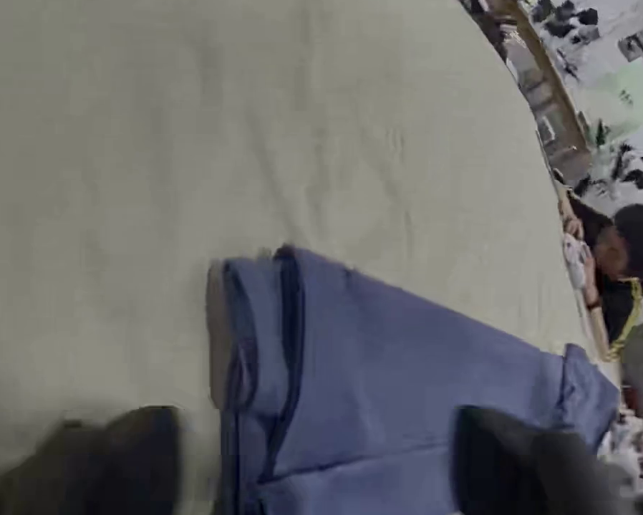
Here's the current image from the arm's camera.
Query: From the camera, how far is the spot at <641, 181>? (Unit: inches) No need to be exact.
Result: About 130in from the camera.
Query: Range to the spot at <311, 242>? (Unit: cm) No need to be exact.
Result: Roughly 21cm.
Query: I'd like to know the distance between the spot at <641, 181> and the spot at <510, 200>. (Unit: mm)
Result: 4082mm or so.
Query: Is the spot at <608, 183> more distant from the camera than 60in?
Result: Yes
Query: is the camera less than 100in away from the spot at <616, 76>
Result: No
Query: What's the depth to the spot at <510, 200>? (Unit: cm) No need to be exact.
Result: It's roughly 58cm from the lens.
